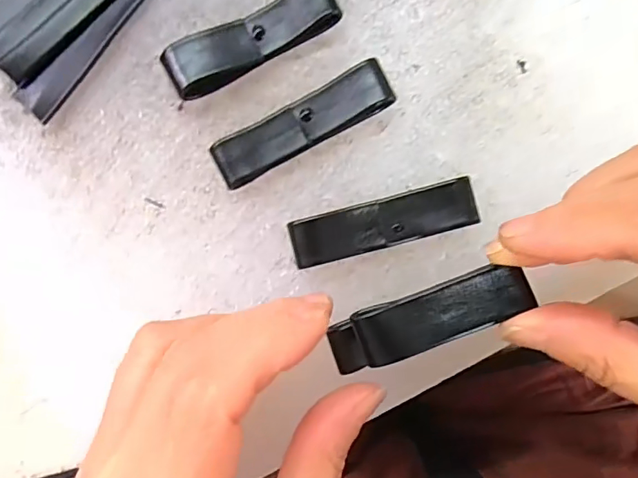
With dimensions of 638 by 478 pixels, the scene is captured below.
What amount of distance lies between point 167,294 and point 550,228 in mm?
125

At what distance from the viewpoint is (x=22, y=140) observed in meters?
0.181

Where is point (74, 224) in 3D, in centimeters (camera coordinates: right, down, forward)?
(-8.7, -0.5, 17.9)

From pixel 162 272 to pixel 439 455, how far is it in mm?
193

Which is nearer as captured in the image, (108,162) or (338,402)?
(338,402)

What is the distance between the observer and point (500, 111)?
0.175 meters

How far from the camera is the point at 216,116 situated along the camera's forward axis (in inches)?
7.02

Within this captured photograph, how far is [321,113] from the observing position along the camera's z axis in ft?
0.564

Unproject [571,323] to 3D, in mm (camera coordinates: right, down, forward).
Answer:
(70, 23, 139)

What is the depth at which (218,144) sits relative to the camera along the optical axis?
0.563 ft

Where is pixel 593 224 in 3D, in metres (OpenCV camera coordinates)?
(0.063, -0.003, 0.115)

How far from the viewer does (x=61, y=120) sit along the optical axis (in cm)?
18.0

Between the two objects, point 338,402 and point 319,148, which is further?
point 319,148

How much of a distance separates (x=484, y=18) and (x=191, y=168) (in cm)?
11.6

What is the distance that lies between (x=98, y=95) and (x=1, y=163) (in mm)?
43

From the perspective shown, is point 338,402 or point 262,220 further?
point 262,220

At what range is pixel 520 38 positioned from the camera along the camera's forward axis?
0.174 metres

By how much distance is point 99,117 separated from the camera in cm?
18.0

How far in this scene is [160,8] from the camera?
0.179m

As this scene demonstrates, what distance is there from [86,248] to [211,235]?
0.045 metres

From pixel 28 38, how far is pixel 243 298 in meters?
0.119
